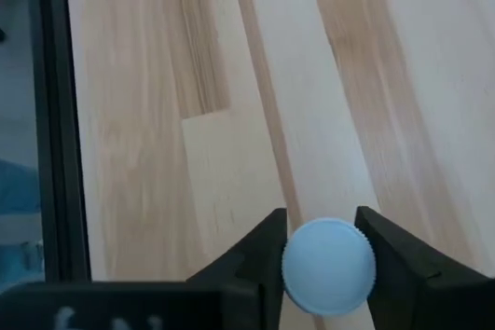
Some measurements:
(1) Tell the distance of the fingers tips to the white-capped bottle.
Solution: 3.0 cm
